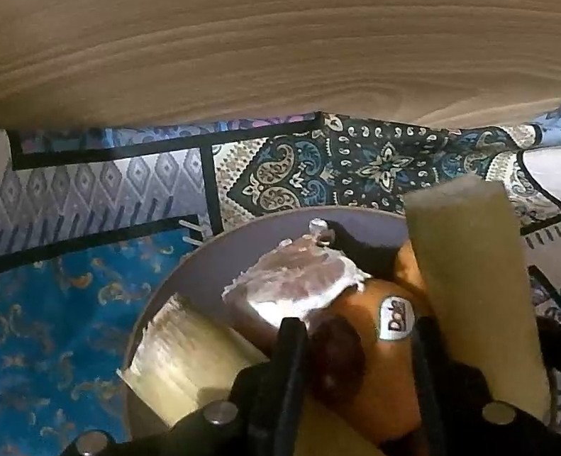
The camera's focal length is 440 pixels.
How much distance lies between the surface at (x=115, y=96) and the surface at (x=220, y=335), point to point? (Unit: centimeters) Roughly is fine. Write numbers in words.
eighteen centimetres
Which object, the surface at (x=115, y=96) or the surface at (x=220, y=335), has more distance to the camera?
the surface at (x=115, y=96)
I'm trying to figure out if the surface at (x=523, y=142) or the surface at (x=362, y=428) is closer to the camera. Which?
the surface at (x=362, y=428)
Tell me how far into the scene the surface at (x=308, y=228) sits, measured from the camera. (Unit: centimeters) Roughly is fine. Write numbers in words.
twenty-four centimetres
